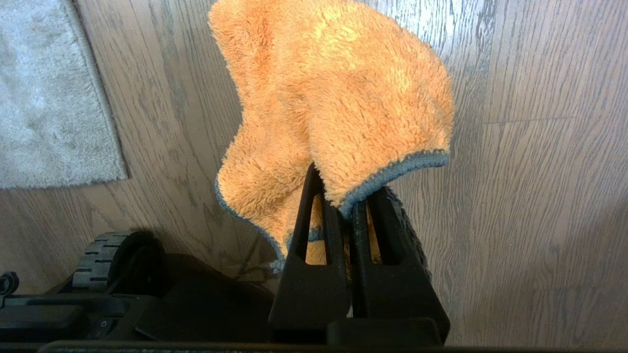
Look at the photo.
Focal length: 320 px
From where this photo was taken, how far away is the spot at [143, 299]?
374 mm.
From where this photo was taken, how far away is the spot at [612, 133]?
445 mm.
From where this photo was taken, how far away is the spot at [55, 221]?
540 mm.
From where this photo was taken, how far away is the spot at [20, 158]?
477 mm.
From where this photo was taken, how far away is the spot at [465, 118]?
442 mm.
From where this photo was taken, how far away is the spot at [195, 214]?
520 mm.
